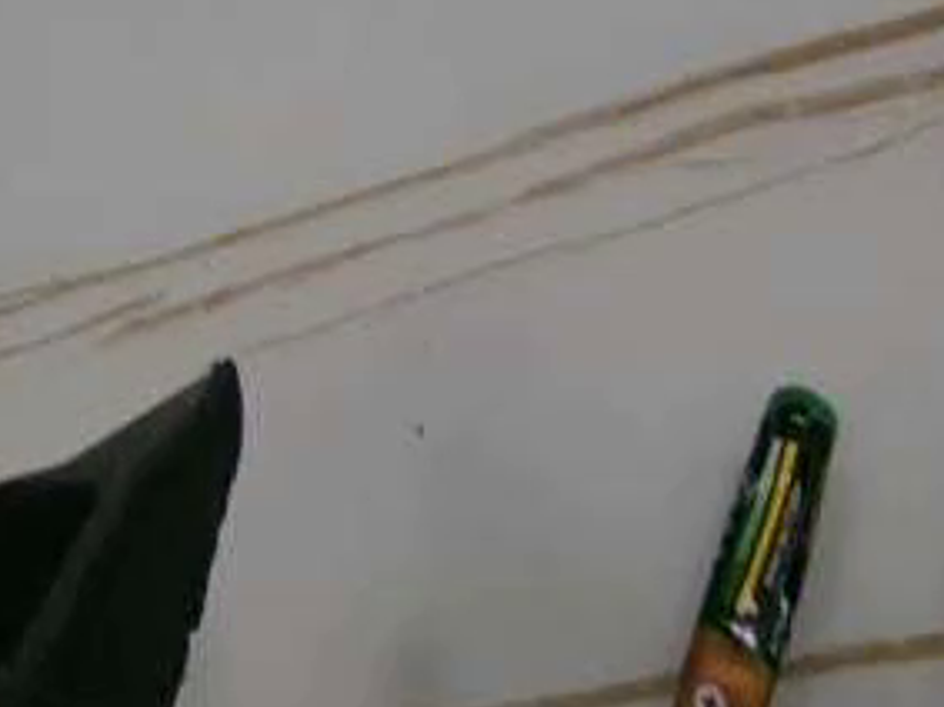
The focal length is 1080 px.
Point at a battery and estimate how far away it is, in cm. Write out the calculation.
Position in the image: (755, 585)
Endpoints: (707, 580), (797, 607)
Size in the image = √((797 - 707)² + (607 - 580)²) = 94 px
Physical size ≈ 1.1 cm
Depth = focal length × physical size / size in the image = 1080 × 1.1 / 94 = 12.6 cm
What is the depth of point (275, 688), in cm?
14.8
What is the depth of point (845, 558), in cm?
14.4
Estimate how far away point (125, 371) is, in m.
0.18
